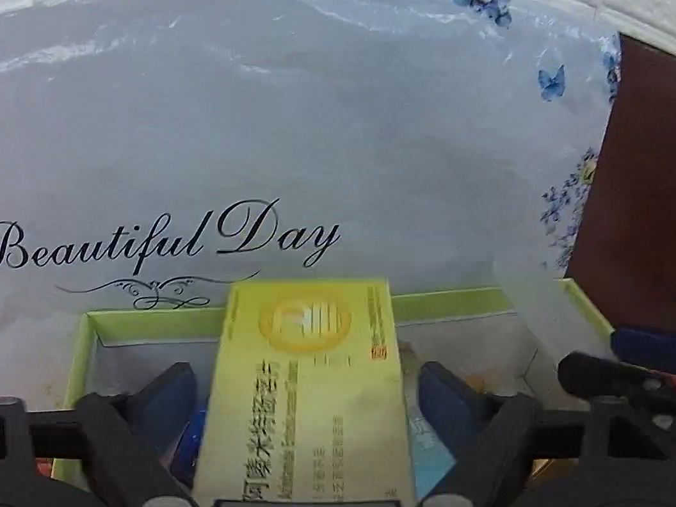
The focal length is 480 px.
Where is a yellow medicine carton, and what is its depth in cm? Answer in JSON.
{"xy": [305, 390], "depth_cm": 13.0}
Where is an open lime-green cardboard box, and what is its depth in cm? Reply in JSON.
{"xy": [81, 352], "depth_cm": 19.6}
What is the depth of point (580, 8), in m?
0.202
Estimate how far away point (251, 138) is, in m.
0.188
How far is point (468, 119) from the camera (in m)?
0.202
